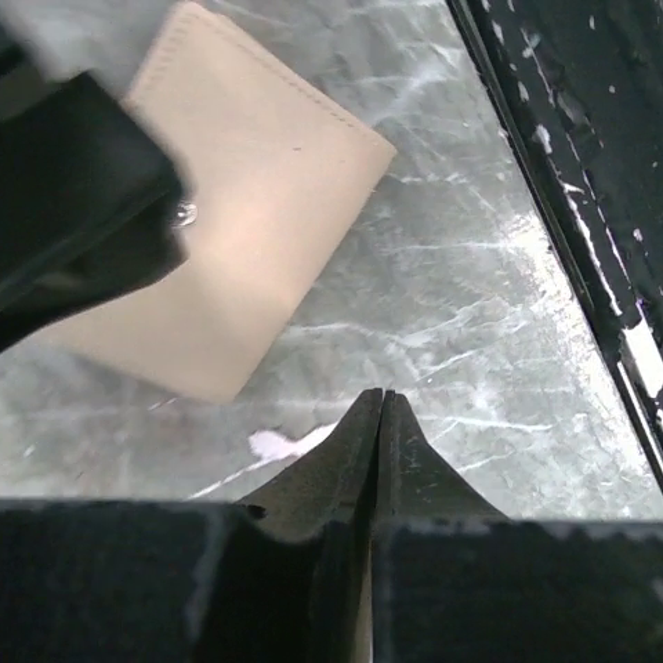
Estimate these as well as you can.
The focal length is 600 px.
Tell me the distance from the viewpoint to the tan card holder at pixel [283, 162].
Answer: ~0.186m.
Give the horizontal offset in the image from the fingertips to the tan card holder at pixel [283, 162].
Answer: Left 0.034m.
